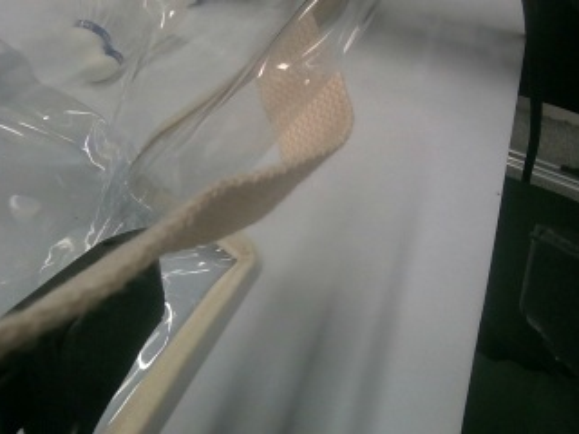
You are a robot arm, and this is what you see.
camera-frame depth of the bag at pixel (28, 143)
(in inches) 8.5
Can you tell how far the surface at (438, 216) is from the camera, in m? 0.216
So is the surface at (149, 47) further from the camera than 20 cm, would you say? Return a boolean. true
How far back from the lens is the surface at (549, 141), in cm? 130.3
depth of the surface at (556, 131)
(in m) 1.345
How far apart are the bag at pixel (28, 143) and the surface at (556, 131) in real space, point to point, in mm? 1587
